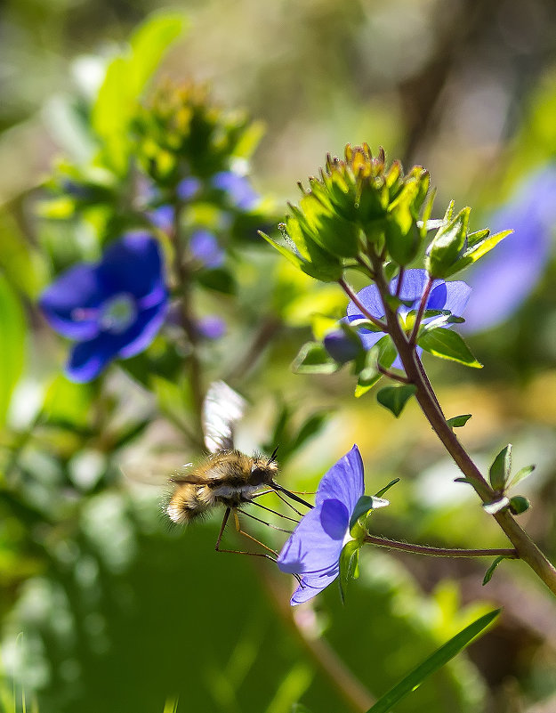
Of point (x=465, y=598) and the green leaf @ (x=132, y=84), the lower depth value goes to the green leaf @ (x=132, y=84).
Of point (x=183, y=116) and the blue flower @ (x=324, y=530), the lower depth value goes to the blue flower @ (x=324, y=530).
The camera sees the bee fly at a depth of 0.102 metres.
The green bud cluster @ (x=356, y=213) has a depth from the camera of 0.090 metres.
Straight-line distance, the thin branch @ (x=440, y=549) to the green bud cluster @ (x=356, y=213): 0.023 metres.
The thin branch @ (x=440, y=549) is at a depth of 0.089 metres.
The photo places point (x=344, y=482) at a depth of 0.089 metres.
